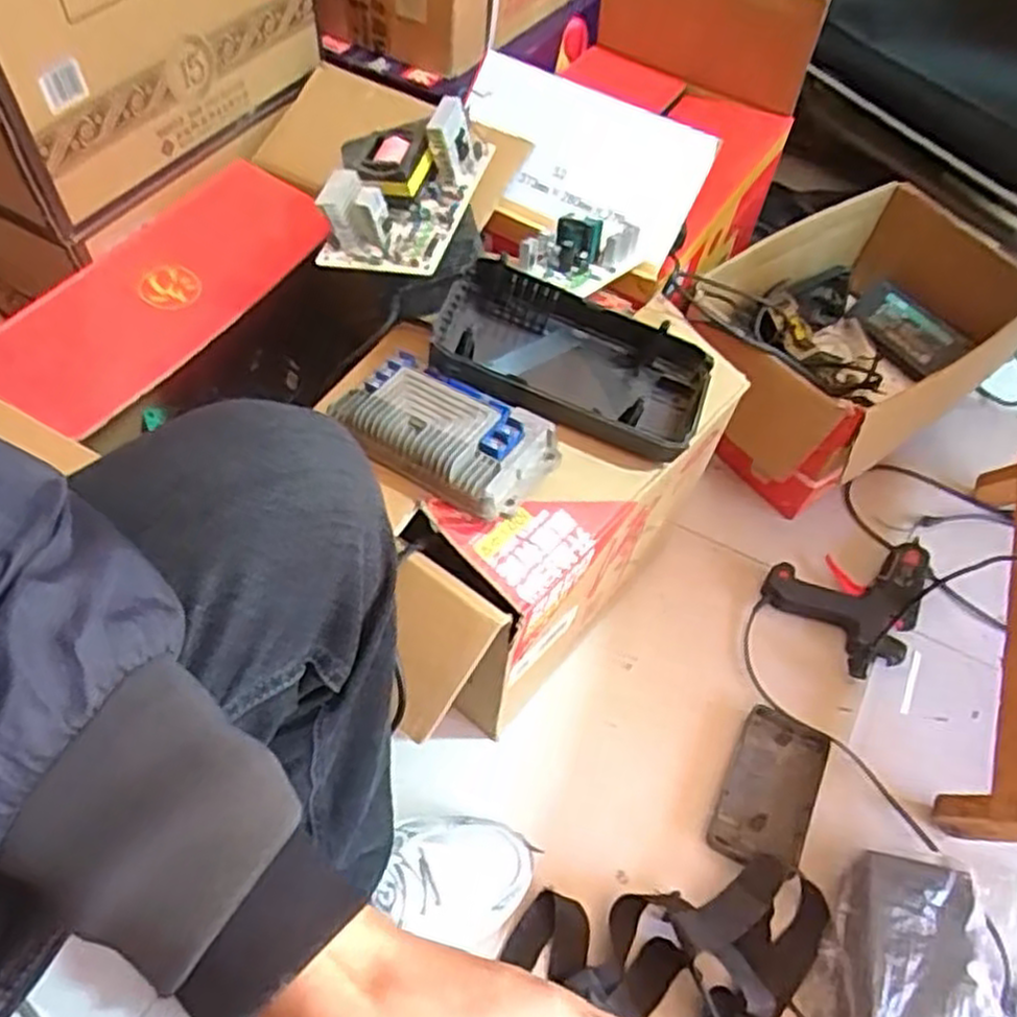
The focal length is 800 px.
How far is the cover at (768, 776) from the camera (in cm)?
77.6
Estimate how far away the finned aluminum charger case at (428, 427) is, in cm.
60.5
